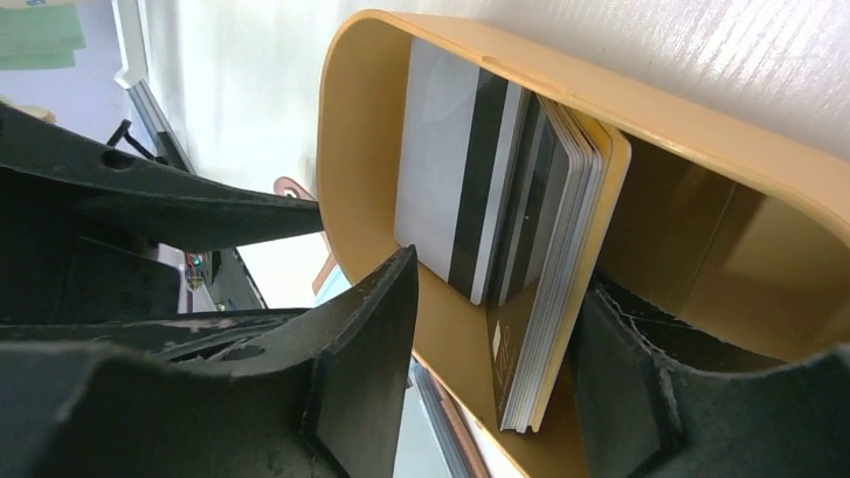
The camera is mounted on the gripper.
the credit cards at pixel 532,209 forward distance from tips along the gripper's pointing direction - 1.1 centimetres
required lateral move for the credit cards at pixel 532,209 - right
